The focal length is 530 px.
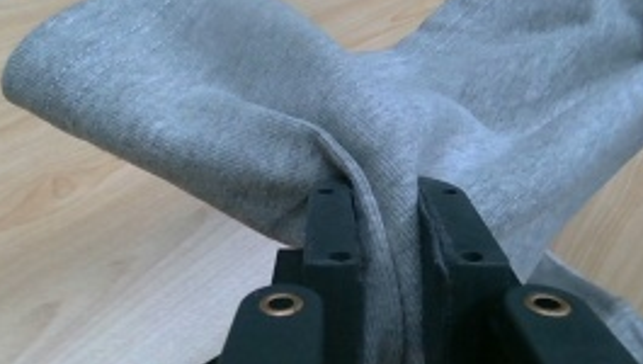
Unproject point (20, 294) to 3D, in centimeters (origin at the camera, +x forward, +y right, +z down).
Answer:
(23.5, -13.4, 5.0)

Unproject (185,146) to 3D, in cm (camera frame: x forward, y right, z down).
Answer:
(10.6, -2.7, -0.7)

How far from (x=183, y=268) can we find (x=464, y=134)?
0.543 ft

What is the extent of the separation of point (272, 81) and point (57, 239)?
0.187 m

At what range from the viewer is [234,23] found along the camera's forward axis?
12.2cm

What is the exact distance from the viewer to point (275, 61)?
12.1 cm

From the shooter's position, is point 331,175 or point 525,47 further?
point 525,47

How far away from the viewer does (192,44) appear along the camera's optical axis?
120 mm

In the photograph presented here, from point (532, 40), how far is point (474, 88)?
29 millimetres

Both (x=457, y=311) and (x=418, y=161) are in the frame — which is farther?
(x=418, y=161)

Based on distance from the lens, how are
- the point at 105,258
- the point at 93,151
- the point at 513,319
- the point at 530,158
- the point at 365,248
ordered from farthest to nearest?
1. the point at 93,151
2. the point at 105,258
3. the point at 530,158
4. the point at 365,248
5. the point at 513,319

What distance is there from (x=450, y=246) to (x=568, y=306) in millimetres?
19

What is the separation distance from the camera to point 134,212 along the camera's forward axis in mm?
276

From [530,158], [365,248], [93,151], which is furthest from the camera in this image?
[93,151]

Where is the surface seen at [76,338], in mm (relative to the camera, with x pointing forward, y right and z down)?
(227, -106, 68)

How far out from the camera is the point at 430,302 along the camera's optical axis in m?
0.086

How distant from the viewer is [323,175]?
11.0 cm

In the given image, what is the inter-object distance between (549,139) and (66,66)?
0.125 m

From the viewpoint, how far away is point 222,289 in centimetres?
25.6

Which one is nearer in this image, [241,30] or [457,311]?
[457,311]

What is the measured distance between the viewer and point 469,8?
193 mm

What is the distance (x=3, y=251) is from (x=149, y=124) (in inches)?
7.40

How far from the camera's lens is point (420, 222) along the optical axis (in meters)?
0.096
